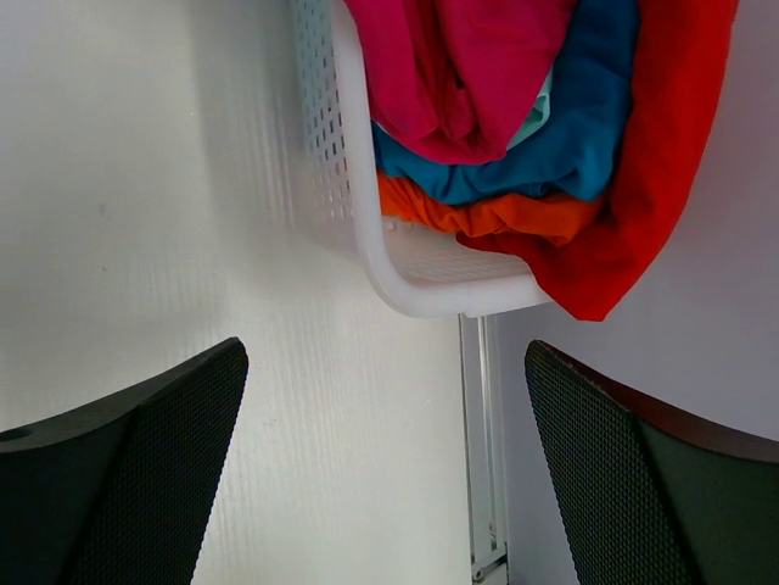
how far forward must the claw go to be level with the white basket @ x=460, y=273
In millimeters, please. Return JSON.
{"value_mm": 89}
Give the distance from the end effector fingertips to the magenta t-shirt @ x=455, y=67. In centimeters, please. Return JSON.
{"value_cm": 14}
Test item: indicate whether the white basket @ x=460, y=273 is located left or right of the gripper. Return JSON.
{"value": "right"}
